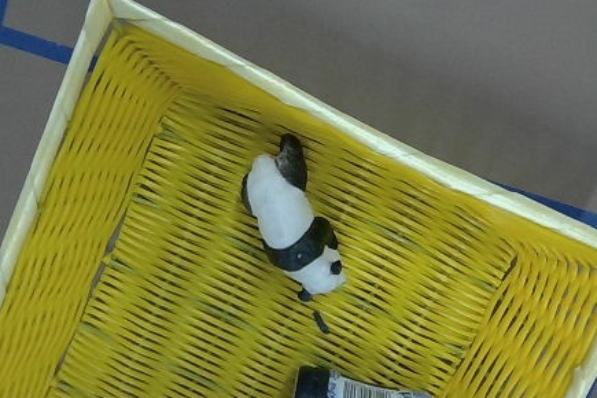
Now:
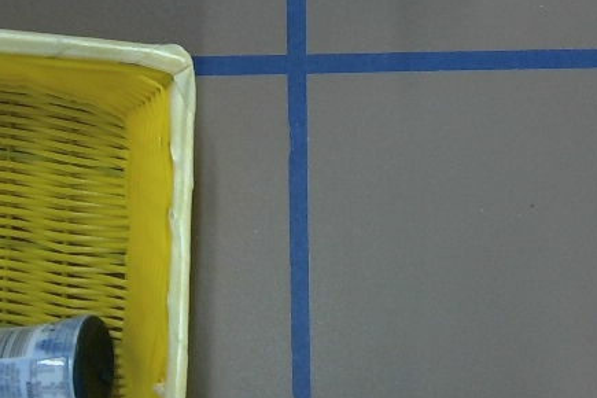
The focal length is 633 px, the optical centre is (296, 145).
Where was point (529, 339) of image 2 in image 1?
out of view
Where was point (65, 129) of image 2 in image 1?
[452, 234]
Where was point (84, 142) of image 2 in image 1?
[466, 251]
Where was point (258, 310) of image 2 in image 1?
out of view
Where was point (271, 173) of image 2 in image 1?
hidden
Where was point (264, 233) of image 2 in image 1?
hidden
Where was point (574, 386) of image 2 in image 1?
out of view
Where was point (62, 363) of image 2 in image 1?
out of view
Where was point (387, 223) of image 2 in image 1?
out of view
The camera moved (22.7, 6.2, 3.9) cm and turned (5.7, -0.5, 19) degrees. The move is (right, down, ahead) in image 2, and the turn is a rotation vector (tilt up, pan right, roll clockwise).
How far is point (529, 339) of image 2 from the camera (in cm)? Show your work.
Same point in image 1: out of view, so can't triangulate
Depth ≈ 34.8 cm
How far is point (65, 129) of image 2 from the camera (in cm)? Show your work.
Same point in image 1: (452, 234)
Lens distortion: small
With the camera's turn undone = (452, 234) rotated by (-5.7, 0.5, -19) degrees = (491, 240)
Shift in x = 491 − 65 = 426 px
Pixels from centre = 491 − 296 = 195 px
Depth = (focal length × move right − pixels from centre × move ahead) ÷ shift = (633 × 22.7 − 195 × 3.9) ÷ 426 = (14369.1 − 760.5) ÷ 426 = 13608.6 ÷ 426 = 31.9 cm
